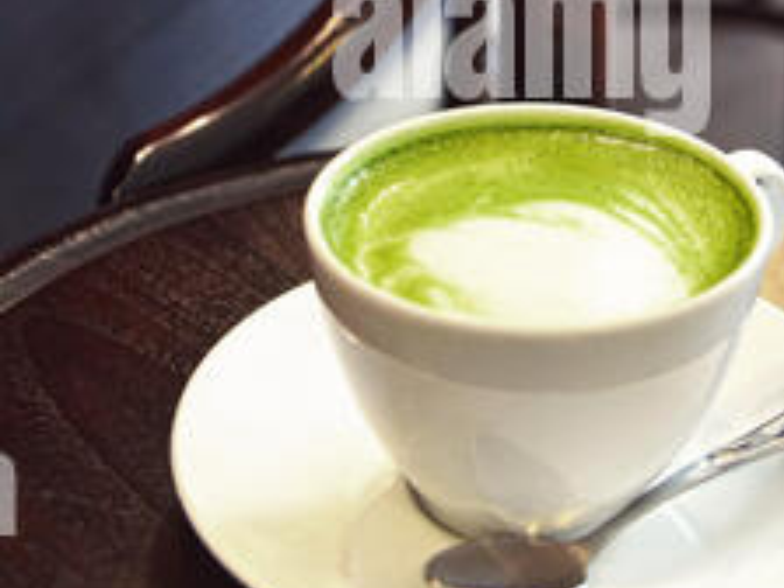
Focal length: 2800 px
1. distance camera the green foam at 544,194
Tell me briefly.
The depth is 25.4 inches.
2. Are the camera and the white cup at 544,376 less than 28 inches apart? Answer yes or no.
Yes
3. Estimate how far pixel 208,456 lies from the white saucer at 376,537 in the physical scene. Tell me briefly.
Approximately 1.8 inches.
4. Estimate the distance from the camera to the metal spoon at 572,558. Tell me briefly.
Somewhere near 23.7 inches.
5. The cup rim at 537,327: more than 44 inches from the lens or not? Answer yes or no.
No
6. Estimate the real-world distance between the green foam at 544,194 and the white cup at 544,376. Tell me briefly.
I'd say 3.1 inches.
7. Report the depth value at the white saucer at 376,537. Tell me briefly.
24.3 inches or so.
8. what depth is pixel 509,575 at
Tell me briefly.
Somewhere near 23.4 inches.
